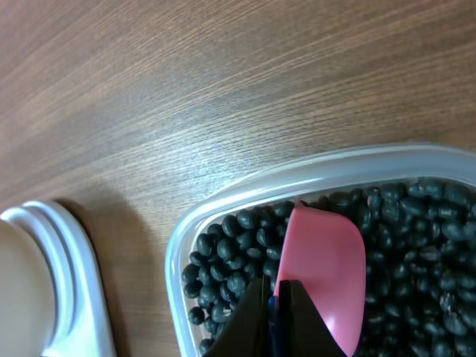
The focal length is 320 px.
Input: How far must I push the gripper forward so the fingertips line up with the white scale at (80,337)? In centimeters, please. A rough figure will do. Don't use digits.
Output: thirteen centimetres
Input: For the tool to point directly at the white scale, does it move up or down in the camera picture?
Output: down
Input: Tell me whether the white scale sits left of the fingers.
Output: yes
